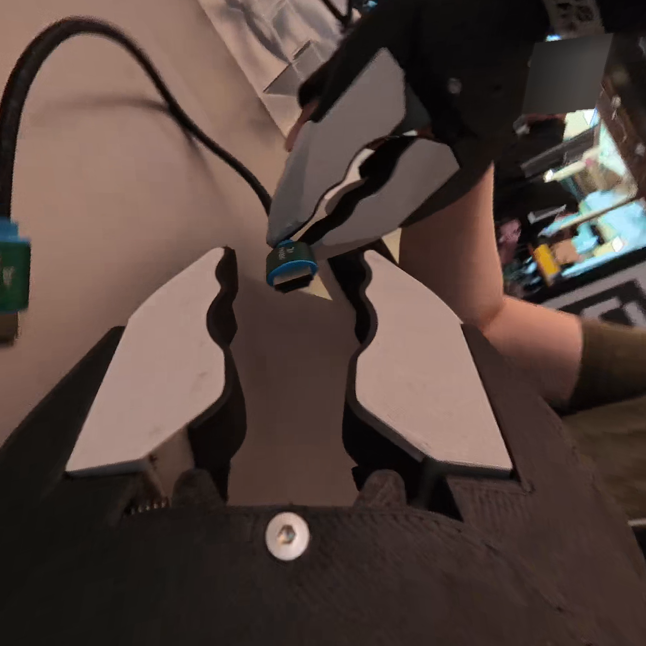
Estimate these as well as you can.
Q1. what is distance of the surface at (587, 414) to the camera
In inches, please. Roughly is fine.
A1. 14

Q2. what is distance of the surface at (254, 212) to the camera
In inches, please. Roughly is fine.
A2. 11

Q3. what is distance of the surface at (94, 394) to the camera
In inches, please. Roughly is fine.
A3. 3

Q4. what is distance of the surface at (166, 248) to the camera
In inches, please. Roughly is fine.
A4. 8

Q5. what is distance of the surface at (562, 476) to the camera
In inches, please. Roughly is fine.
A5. 3

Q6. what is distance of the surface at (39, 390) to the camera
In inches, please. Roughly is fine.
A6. 5

